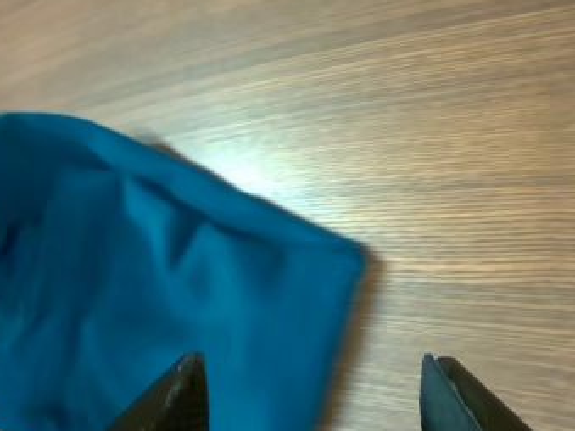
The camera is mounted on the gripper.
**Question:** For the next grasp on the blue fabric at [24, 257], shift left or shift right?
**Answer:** Left.

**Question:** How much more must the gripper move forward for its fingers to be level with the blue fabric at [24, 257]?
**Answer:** 31.6 cm.

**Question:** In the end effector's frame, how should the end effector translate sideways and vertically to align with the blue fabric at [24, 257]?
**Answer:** Left by 25.6 cm; down by 17.9 cm.

